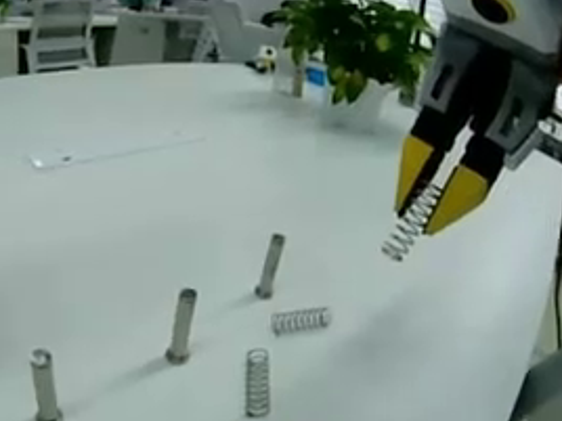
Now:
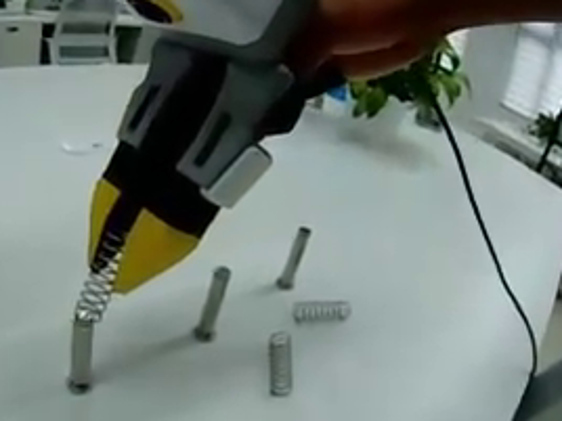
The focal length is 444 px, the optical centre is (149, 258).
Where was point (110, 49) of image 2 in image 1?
[88, 51]
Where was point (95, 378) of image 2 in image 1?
[62, 413]
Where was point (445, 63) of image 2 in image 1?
[424, 42]
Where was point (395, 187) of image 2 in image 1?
[378, 176]
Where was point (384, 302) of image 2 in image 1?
[369, 303]
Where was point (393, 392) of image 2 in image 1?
[379, 401]
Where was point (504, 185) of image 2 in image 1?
hidden
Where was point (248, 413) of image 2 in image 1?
out of view
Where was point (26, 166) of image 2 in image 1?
out of view
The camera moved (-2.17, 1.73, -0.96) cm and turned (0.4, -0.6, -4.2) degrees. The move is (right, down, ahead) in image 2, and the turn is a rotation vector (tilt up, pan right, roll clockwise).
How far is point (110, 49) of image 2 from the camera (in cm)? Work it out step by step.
Match in image 1: (88, 51)
Lens distortion: too large to triangulate
Estimated depth: about 300.6 cm
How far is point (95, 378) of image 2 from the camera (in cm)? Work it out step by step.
Match in image 1: (62, 413)
Lens distortion: too large to triangulate
Estimated depth: about 27.4 cm
